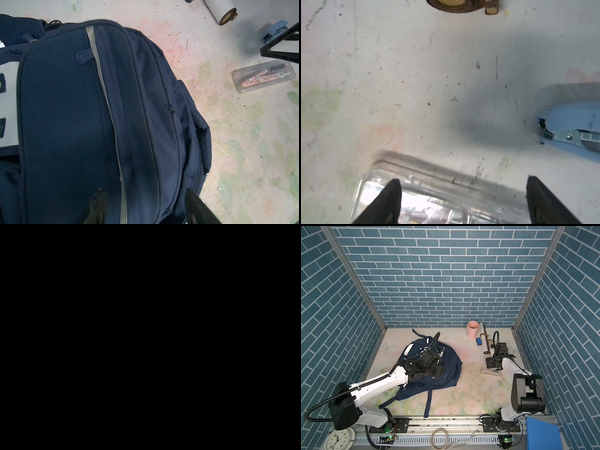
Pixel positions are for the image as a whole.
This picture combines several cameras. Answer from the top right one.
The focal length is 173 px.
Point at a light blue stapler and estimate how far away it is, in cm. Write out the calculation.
Location: (589, 129)
Endpoints: (580, 157), (594, 101)
Apparent size = √((594 - 580)² + (157 - 101)²) = 58 px
Real size ≈ 3.8 cm
Distance = focal length × real size / apparent size = 173 × 3.8 / 58 = 11.3 cm
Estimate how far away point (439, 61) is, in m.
0.14
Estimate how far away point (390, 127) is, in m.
0.14
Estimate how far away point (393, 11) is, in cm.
14.2
